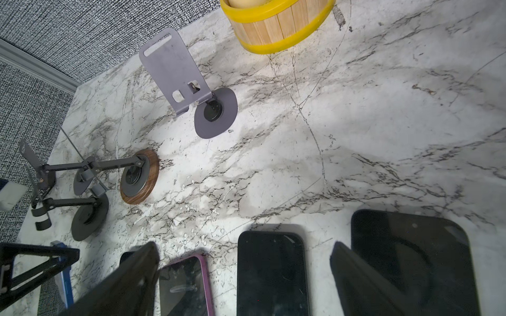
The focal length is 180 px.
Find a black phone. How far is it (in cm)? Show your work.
Location: (271, 273)
Endpoints: (237, 273), (306, 273)
Apparent size = 306 − 237 = 69 px
True size ≈ 7.2 cm
Depth = focal length × true size ÷ apparent size = 180 × 7.2 ÷ 69 = 18.8 cm
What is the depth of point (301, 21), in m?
0.235
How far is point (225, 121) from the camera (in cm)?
27.4
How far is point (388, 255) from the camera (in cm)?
14.2
